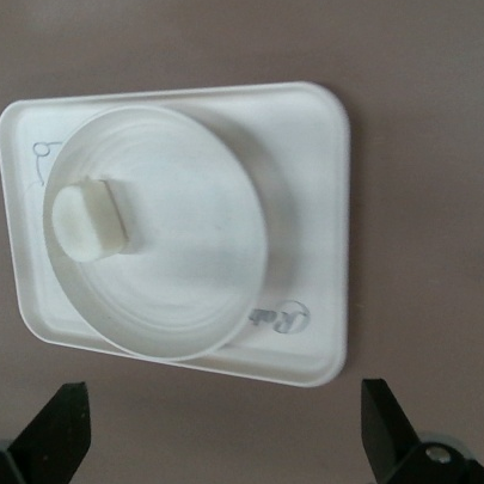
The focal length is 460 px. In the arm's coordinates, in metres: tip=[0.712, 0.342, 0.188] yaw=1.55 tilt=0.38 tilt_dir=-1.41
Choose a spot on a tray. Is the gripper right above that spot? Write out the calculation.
Tray: pixel (319, 231)
Going straight down, the gripper lands at: (332, 261)
Error right in the image ≈ -0.008 m
Error up in the image ≈ 0.021 m
Image right, in the arm's axes = (cos(yaw), sin(yaw)) = (cos(1.55), sin(1.55)) = (0.021, 1.000)
Image up, in the arm's axes = (-sin(yaw), cos(yaw)) = (-1.000, 0.021)
Move = error right · image right + error up · image up = -0.008 · (0.021, 1.000) + 0.021 · (-1.000, 0.021) = (-0.021, -0.008) m
Goal = tip + move = (0.712, 0.342) + (-0.021, -0.008) = (0.691, 0.334) m
Distance to move = √((-0.021)² + (-0.008)²) = 0.022 m
Lined up (within 0.02 m)? 0.022 ≥ 0.02, so no
